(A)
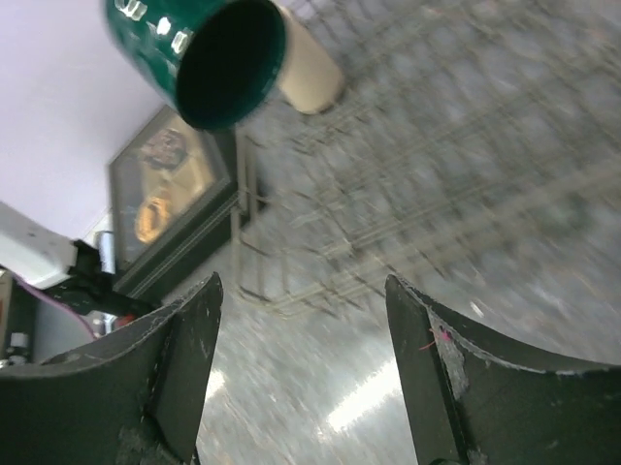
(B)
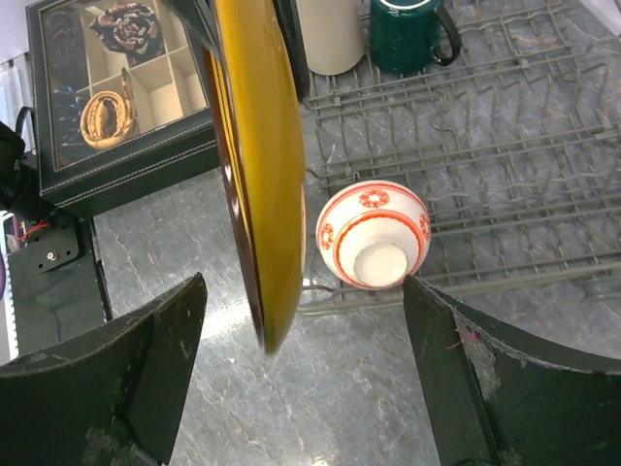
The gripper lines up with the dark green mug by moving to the right.
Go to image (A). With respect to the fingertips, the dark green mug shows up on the left side of the frame.
